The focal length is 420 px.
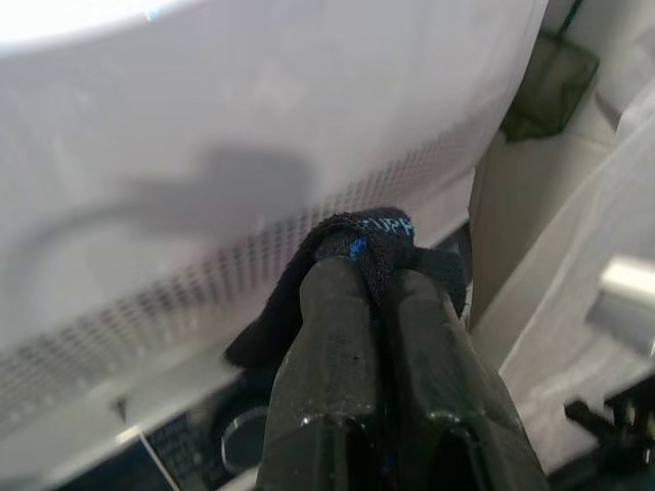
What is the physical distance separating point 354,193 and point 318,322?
5.71 inches

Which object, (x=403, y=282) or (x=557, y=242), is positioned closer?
(x=403, y=282)

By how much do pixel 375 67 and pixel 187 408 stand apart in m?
0.228

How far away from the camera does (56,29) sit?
0.103 meters

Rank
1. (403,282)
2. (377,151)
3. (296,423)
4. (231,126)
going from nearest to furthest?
1. (296,423)
2. (403,282)
3. (231,126)
4. (377,151)

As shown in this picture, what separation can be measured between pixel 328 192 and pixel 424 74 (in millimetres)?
67

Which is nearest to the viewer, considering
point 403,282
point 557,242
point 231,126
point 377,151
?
point 403,282

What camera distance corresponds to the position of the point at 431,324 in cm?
6.7

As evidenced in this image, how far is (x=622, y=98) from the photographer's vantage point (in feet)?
1.023

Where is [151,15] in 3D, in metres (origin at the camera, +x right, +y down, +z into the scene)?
(-0.048, -0.062, 0.112)

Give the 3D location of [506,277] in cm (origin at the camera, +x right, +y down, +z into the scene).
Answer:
(20.8, 4.0, 49.6)

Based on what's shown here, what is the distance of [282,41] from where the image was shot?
12.8cm

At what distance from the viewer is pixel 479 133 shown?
0.869ft

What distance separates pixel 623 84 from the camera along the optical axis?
12.29 inches

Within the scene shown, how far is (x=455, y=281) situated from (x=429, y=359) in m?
0.048

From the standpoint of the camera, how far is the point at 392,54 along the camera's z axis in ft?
0.534

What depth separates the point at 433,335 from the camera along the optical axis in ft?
0.212

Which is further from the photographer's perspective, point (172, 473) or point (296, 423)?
point (172, 473)

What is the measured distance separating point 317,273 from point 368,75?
0.337 feet

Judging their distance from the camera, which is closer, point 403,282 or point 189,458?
point 403,282

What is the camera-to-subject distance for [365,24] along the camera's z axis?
14.6 centimetres

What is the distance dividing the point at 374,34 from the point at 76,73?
3.87 inches

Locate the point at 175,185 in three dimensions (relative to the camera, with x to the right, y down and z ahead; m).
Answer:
(-0.051, -0.019, 0.136)
